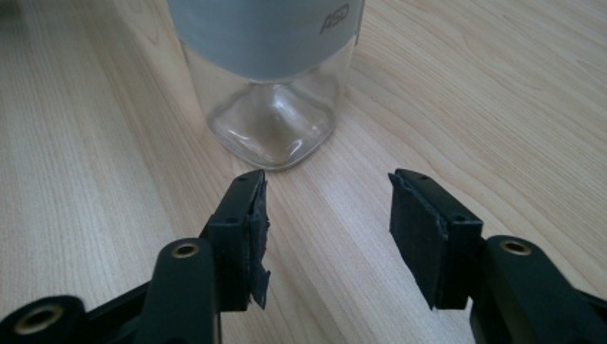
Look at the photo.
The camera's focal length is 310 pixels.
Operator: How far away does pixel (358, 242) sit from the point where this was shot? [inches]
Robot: approximately 6.3 inches
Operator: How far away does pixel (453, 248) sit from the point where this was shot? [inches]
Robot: approximately 2.8 inches
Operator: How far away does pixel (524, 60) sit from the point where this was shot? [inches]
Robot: approximately 10.0 inches
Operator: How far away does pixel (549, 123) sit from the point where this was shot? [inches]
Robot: approximately 8.5 inches
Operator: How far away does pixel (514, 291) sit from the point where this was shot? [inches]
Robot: approximately 2.2 inches
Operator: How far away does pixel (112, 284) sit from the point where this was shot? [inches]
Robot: approximately 5.6 inches
